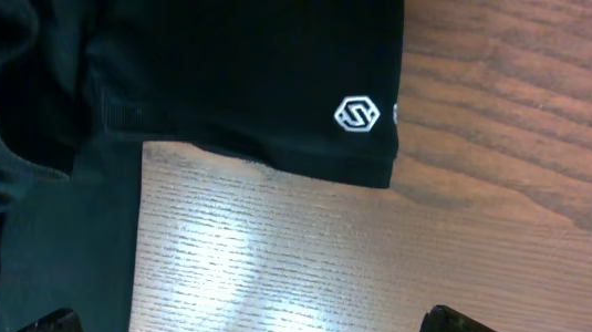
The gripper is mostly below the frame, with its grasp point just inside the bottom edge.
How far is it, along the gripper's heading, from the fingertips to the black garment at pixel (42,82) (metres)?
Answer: 0.068 metres
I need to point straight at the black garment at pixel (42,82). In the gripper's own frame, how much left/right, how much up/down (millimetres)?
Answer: Left 78 millimetres, up 53 millimetres
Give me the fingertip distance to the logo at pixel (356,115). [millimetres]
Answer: 110 millimetres
